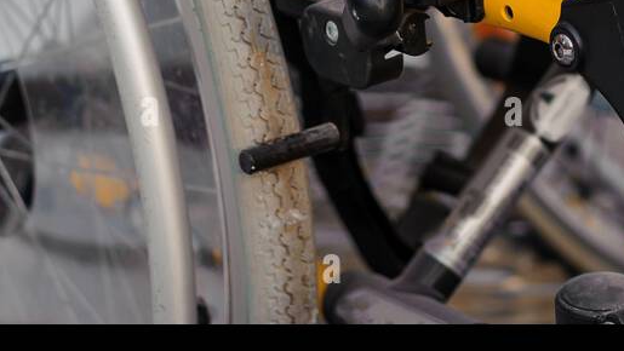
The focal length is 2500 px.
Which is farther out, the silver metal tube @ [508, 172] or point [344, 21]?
the silver metal tube @ [508, 172]

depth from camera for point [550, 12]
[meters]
1.43 m

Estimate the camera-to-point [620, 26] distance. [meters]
1.39 m

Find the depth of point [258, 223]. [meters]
1.50 m

